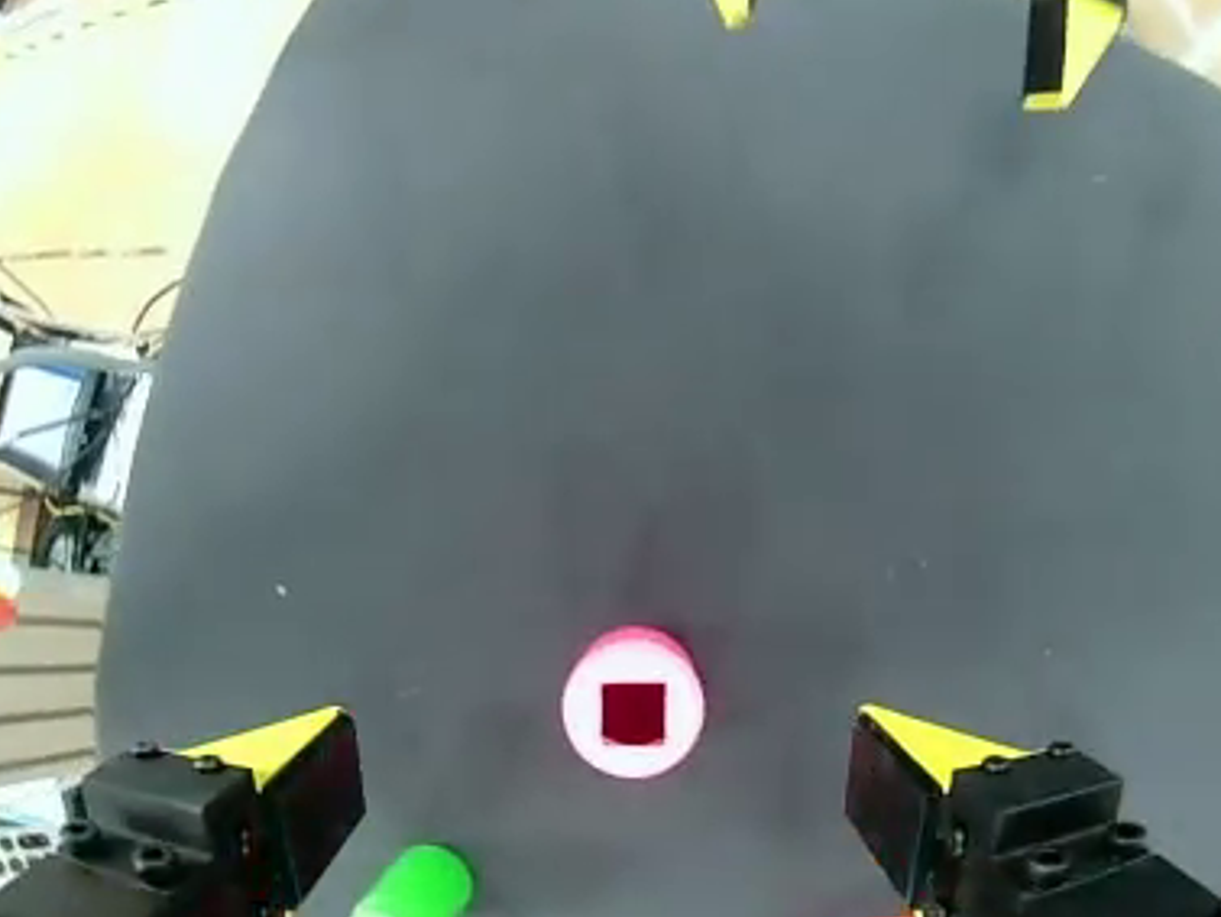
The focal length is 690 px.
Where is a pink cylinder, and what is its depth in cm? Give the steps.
Location: (636, 695)
Edge pixels: (565, 701), (704, 701)
Size in the image = 704 - 565 = 139 px
Actual size ~ 3.4 cm
Distance from the camera = focal length * actual size / size in the image = 690 * 3.4 / 139 = 16.9 cm
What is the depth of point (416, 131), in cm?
25.9
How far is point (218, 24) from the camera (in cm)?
127.1
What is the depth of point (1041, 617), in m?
0.210
